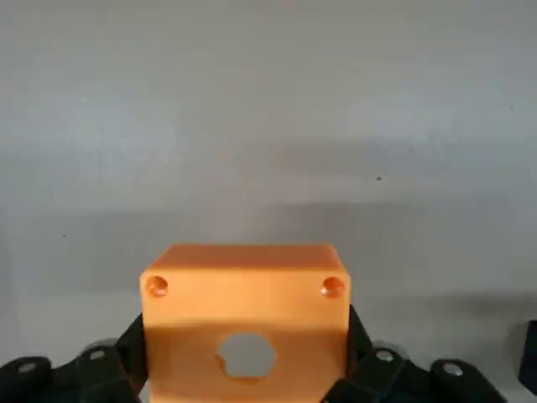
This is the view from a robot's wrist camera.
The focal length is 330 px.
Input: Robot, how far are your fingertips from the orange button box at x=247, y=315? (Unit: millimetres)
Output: 40
